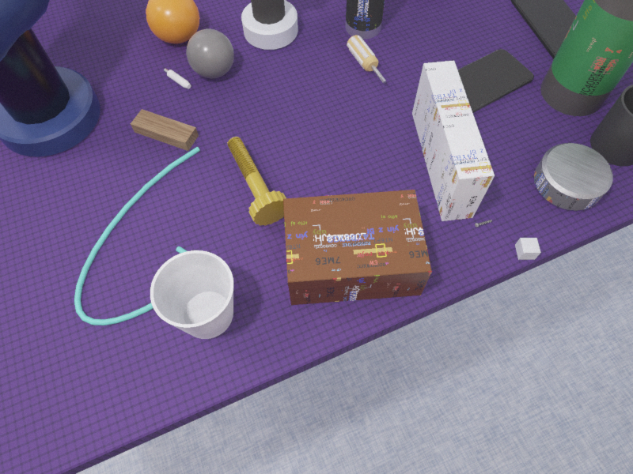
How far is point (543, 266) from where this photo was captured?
5.217 feet

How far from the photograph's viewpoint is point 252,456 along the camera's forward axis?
4.380ft

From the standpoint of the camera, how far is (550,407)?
1388 millimetres

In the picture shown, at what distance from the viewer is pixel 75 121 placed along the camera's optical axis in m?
0.660

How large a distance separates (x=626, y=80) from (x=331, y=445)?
3.546 ft

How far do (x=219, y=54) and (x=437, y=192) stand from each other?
0.353 m

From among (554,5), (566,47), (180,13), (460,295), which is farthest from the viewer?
(554,5)

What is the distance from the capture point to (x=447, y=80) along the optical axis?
0.610 meters

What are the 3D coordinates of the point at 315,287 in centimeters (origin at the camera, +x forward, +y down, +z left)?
(52.9, 5.3, 0.1)

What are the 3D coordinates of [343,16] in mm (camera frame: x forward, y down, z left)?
(804, -354, -42)

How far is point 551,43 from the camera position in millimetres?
758

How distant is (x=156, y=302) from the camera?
19.49 inches

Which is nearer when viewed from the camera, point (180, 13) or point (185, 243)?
point (185, 243)

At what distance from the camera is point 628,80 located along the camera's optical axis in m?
0.732

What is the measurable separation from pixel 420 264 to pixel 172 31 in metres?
0.504

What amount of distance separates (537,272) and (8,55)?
149.0 cm

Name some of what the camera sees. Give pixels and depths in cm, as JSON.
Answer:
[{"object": "bolt", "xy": [265, 200], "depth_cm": 58.3}, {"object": "plug", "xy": [177, 78], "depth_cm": 72.8}]

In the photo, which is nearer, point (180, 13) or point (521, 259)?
point (521, 259)
